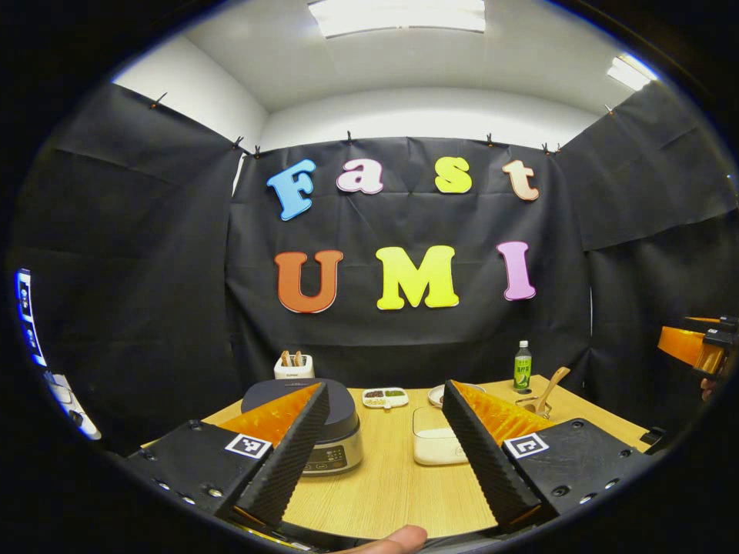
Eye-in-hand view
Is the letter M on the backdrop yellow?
Yes, the letter M is yellow.
Depth to the surface at [263, 206], please.
Roughly 1.105 meters
Estimate the real-world distance between the surface at [377, 267] and the surface at [219, 278].
Roughly 0.728 meters
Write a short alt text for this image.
Fisheye view from a gripper facing a tabletop of kitchen items in front of a black backdrop with colorful letters.
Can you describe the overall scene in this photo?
A wide, round fisheye view shows a light wooden table with kitchen items on it, seen between two black and orange gripper jaws. Black cloth hangs around the table, with large colorful letters on the back one. Lights shine from a white ceiling above.
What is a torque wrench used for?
Tightening bolts to a set torque
Report the depth value at the surface at [207, 375].
Roughly 0.829 meters
